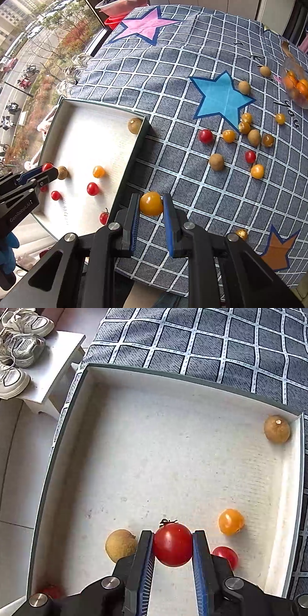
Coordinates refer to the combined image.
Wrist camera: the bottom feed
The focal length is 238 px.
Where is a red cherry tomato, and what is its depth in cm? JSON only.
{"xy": [172, 545], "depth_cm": 10.6}
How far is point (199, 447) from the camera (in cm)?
21.6
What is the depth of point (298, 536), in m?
0.211
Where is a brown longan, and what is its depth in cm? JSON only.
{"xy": [120, 544], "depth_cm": 17.0}
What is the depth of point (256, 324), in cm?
25.7
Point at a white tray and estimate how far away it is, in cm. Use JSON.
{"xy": [94, 429], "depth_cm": 21.1}
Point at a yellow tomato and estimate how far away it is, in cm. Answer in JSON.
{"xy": [231, 522], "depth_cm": 18.8}
